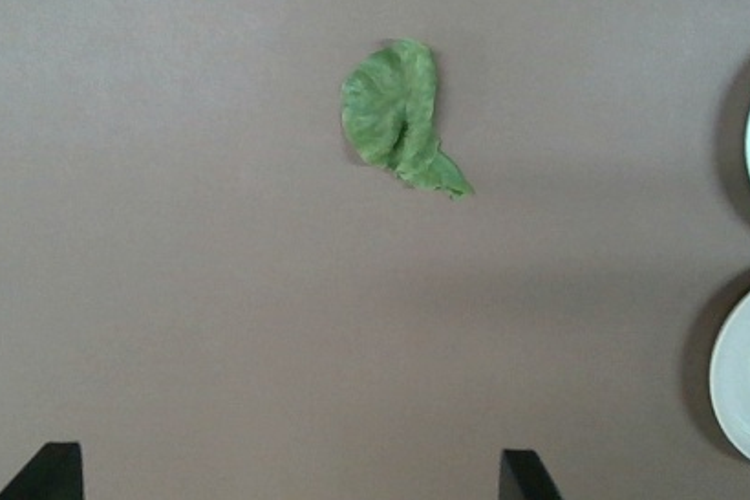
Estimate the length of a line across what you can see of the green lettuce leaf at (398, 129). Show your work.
Actual span ≈ 11.4 cm
Opposite edges: (376, 54), (416, 186)
Span in pixels = √((416 - 376)² + (186 - 54)²) = 138 px
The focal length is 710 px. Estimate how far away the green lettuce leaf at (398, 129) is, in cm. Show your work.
Depth = focal length × actual span / span in pixels = 710 × 11.4 / 138 = 58.7 cm
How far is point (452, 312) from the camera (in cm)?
62.9
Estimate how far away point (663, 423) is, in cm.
64.2
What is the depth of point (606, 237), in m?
0.616
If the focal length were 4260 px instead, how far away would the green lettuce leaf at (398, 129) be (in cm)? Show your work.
Depth = focal length × actual span / span in pixels = 4260 × 11.4 / 138 = 351.9 cm
